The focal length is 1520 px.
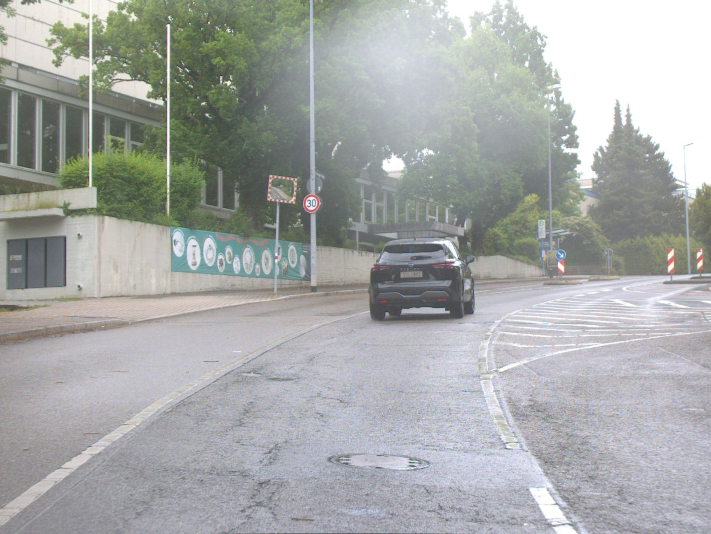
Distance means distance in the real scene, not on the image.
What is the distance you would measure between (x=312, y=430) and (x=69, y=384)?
490 cm

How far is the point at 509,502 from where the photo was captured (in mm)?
9573

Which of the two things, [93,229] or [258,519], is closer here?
[258,519]

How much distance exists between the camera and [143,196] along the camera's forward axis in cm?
4692

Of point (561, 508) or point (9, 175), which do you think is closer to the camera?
point (561, 508)

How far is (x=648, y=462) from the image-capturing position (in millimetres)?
11468

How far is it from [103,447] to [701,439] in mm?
4964

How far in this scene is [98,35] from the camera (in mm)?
56407

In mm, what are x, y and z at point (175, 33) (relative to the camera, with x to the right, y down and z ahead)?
(-6305, -8102, 53192)

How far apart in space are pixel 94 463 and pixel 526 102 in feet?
226

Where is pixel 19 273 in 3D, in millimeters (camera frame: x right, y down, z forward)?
(-10289, 204, 46491)

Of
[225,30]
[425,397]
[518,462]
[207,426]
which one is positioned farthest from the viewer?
[225,30]

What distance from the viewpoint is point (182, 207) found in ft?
163

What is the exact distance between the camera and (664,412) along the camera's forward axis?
14372 mm

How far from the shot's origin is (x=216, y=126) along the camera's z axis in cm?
5634

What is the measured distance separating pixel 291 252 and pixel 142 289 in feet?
36.0

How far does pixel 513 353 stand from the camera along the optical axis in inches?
820

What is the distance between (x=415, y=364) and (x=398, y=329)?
24.6 ft

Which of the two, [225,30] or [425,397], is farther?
[225,30]

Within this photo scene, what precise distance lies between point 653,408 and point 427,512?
6045 millimetres

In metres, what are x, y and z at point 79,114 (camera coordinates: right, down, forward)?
(-10.96, -6.02, 60.21)

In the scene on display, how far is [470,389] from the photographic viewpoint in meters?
16.4

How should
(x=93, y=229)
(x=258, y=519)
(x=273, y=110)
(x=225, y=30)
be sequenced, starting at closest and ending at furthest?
(x=258, y=519)
(x=93, y=229)
(x=225, y=30)
(x=273, y=110)
